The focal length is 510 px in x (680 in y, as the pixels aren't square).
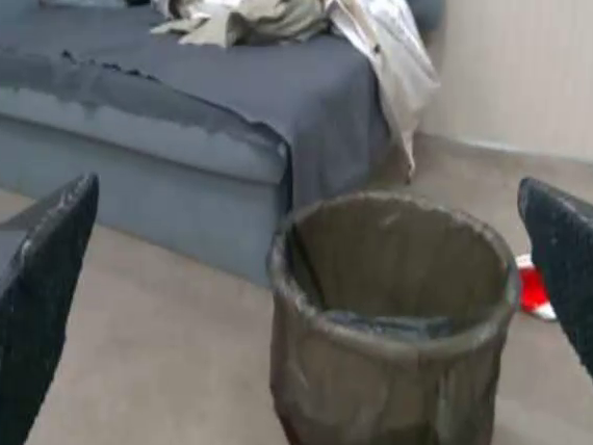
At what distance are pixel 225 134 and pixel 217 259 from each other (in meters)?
0.21

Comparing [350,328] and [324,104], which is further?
[324,104]

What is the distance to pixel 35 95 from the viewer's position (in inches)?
43.35

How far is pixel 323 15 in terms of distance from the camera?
3.765ft

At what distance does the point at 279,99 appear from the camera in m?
0.86

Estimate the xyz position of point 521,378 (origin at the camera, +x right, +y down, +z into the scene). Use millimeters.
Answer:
(328, 172, 790)

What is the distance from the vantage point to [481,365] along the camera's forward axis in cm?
47.0

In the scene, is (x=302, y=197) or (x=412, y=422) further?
(x=302, y=197)

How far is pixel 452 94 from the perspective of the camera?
4.751 ft

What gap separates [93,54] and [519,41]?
104.3 centimetres

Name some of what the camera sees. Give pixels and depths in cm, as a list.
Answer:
- trash can [388, 342]: 44.2 cm

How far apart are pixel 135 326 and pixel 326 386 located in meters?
0.49

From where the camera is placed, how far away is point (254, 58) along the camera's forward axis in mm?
1039

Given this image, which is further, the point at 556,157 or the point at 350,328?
the point at 556,157

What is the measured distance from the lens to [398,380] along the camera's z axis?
457 millimetres

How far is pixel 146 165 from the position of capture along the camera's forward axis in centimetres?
101.0

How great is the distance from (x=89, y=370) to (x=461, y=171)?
3.146 feet

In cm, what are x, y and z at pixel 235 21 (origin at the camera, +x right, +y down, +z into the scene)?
(-13.5, -33.1, 110.4)
